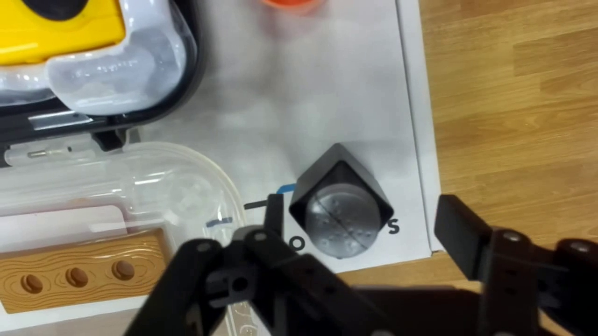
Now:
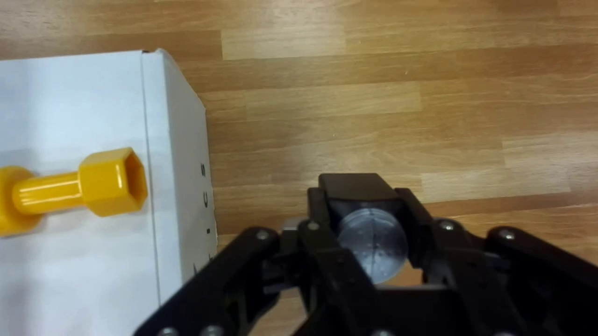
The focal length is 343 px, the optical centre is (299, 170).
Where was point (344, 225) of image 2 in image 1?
moved
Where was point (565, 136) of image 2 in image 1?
out of view
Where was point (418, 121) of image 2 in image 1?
out of view
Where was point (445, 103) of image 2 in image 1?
out of view
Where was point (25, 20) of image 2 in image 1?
out of view
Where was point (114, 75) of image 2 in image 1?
out of view
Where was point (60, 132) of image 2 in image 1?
out of view
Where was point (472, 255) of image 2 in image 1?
on the gripper
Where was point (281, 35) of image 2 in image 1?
out of view
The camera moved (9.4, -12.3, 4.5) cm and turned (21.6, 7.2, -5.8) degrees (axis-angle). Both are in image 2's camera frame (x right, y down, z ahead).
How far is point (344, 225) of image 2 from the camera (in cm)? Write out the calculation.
Same point in image 1: it moved, so can't triangulate
Depth by eye ≈ 13.6 cm
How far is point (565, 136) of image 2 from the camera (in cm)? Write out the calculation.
Same point in image 1: out of view, so can't triangulate
Depth by eye ≈ 30.0 cm
